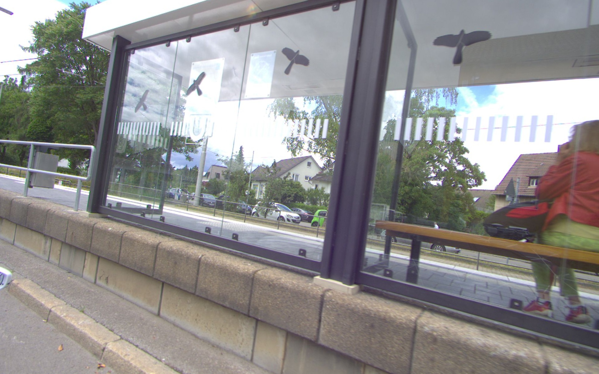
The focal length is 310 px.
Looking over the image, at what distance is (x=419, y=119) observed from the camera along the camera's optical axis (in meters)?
2.01

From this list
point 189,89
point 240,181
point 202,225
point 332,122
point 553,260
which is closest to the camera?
point 553,260

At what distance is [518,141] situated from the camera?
184cm

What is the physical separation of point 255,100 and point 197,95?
2.69ft

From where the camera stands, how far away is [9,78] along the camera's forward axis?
50.0m

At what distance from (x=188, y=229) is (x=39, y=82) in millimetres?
35253

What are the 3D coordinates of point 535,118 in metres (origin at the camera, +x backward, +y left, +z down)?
(-1.74, -1.33, -0.42)

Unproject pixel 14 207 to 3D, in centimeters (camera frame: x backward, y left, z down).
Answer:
(-467, 434, 17)

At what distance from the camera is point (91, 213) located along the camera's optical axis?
157 inches

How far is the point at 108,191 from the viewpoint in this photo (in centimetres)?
405

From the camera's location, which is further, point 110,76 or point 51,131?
point 51,131

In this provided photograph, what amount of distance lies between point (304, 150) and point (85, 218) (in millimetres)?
15980

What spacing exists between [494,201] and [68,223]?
53968 millimetres

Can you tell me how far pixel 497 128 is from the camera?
1867 mm

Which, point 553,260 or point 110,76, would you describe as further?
point 110,76

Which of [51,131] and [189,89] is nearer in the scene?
[189,89]

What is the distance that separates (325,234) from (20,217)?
41.1 ft

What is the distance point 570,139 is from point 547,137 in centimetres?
41

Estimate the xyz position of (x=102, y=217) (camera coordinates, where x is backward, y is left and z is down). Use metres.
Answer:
(-4.07, 2.63, 0.28)

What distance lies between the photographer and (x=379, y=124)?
85.6 inches

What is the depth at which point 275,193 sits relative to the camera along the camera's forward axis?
19.6 m

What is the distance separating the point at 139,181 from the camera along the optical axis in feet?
91.1

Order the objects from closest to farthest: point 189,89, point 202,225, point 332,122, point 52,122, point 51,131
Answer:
point 332,122 → point 189,89 → point 202,225 → point 52,122 → point 51,131
